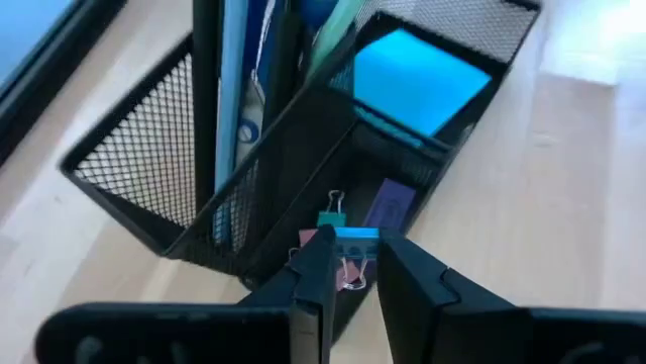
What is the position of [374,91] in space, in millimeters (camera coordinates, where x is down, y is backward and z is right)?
(-64, -223, 34)

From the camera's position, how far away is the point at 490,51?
0.231 m

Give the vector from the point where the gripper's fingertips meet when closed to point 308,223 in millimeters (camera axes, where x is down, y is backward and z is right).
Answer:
(4, -83, -20)

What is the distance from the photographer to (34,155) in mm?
230

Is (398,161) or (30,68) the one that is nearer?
(398,161)

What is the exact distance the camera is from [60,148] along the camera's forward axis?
231mm

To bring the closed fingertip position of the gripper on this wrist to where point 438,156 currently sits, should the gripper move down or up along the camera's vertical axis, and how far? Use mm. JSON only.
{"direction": "up", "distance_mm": 34}

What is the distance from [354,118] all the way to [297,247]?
80mm

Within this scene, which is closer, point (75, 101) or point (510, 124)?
point (510, 124)

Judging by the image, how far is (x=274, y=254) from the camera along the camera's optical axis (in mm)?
182

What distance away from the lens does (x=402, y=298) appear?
7.5 centimetres

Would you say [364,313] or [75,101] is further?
[75,101]

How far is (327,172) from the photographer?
0.636 ft

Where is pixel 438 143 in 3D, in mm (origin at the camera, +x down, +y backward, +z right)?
(-22, -167, 58)

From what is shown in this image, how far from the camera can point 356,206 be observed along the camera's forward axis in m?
0.196

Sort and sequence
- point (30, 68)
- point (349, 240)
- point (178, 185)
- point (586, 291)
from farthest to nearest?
point (30, 68), point (178, 185), point (586, 291), point (349, 240)

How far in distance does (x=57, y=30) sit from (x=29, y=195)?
0.425ft

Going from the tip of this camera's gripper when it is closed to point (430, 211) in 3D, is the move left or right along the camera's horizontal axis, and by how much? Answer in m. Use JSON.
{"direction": "right", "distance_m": 0.052}

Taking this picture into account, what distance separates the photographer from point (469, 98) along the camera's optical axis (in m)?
0.216

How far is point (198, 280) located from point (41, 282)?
9.7 cm

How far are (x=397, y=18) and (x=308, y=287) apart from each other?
0.243m

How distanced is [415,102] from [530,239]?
0.107m

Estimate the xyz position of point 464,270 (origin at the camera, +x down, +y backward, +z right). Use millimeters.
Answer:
(47, -179, 76)

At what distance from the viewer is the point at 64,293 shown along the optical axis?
19.1 cm

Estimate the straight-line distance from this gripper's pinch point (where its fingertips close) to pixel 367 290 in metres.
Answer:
0.080

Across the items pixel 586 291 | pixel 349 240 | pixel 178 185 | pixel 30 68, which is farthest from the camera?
pixel 30 68

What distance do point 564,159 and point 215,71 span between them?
0.670 ft
